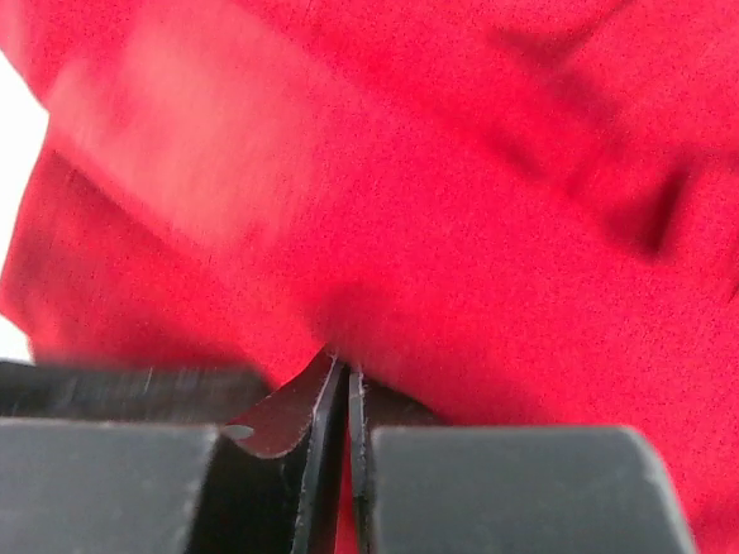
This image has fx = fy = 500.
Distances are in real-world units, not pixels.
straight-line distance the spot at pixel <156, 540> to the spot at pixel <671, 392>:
13 cm
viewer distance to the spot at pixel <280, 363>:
16 cm
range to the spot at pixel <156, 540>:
3 cm
